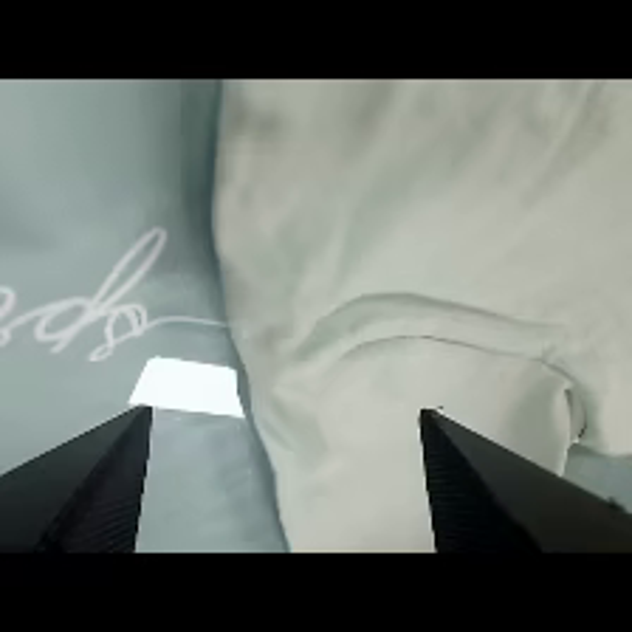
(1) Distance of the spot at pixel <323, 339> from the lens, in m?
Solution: Roughly 0.243 meters from the viewpoint.
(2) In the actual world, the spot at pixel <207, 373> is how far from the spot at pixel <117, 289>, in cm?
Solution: About 4.8 centimeters, straight-line.
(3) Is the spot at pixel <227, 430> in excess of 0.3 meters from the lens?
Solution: No
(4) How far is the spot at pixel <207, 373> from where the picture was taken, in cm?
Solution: I'd say 23.1 centimeters.
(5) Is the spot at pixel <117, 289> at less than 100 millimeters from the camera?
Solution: No
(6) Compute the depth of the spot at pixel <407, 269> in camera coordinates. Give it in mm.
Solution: Roughly 244 millimeters from the viewpoint.
